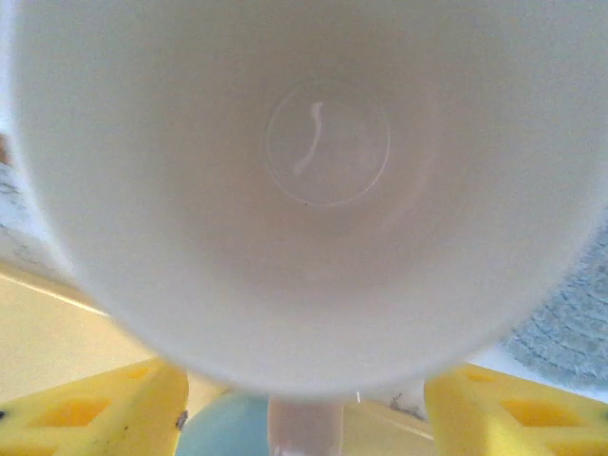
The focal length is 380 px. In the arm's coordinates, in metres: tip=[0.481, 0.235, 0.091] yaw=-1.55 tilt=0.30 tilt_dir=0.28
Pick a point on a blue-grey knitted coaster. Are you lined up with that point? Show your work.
Blue-grey knitted coaster: pixel (562, 342)
Where the gripper would land: (306, 375)
Offset right in the picture ~ 0.102 m
Offset up in the picture ~ -0.020 m, after correcting for the viewing angle (in raw pixels, the point is above the landing spot)
Picture right, in the arm's axes = (cos(yaw), sin(yaw)) = (cos(-1.55), sin(-1.55)) = (0.021, -1.000)
Picture up, in the arm's axes = (-sin(yaw), cos(yaw)) = (1.000, 0.021)
Move = offset right * picture right + offset up * picture up = 0.102 * (0.021, -1.000) + (-0.020) * (1.000, 0.021) = (-0.018, -0.102) m
New position = tip + move = (0.481, 0.235) + (-0.018, -0.102) = (0.463, 0.133) m
Distance to move = sqrt((-0.018)**2 + (-0.102)**2) = 0.104 m
Lined up (within 0.02 m)? 0.104 >= 0.02, so no
